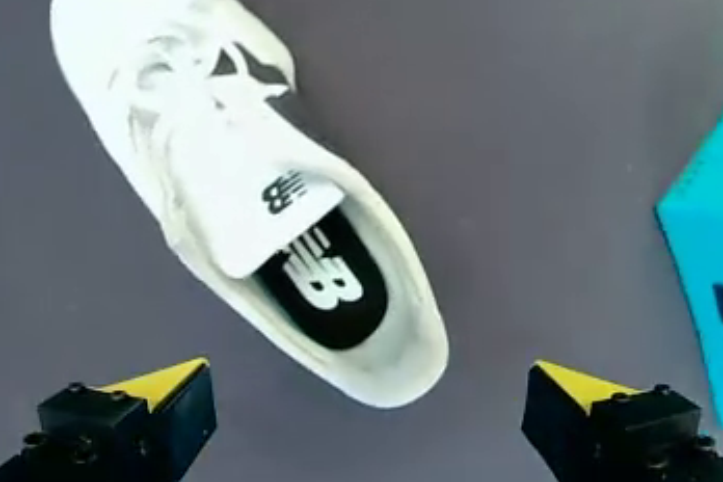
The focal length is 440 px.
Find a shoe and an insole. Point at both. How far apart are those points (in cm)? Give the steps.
Shoe: pixel (183, 84), depth ≈ 16.6 cm
Insole: pixel (327, 281), depth ≈ 23.0 cm
Gap across the image ≈ 10.6 cm
Depth gap = 23.0 - 16.6 = 6.4 cm
Distance = sqrt(gap across the image^2 + depth gap^2) = sqrt(10.6^2 + 6.4^2) = 12.4 cm
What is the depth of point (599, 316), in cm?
31.5
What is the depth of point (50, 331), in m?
0.230
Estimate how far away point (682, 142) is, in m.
0.324
